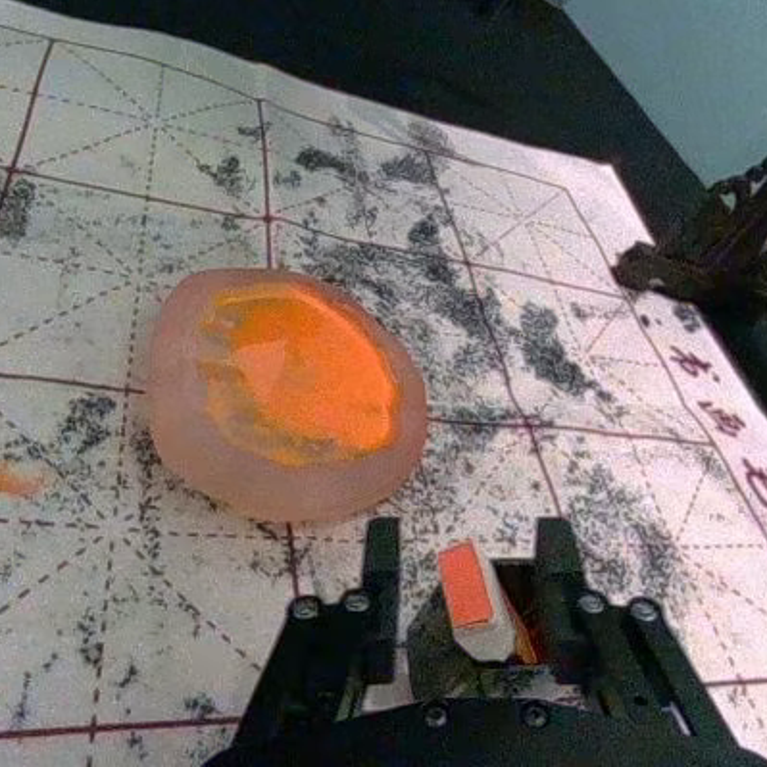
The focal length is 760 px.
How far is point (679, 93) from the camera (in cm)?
63.5
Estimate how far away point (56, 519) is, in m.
0.20
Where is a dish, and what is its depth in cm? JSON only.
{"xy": [189, 470], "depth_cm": 21.6}
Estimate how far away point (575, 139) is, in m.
0.54
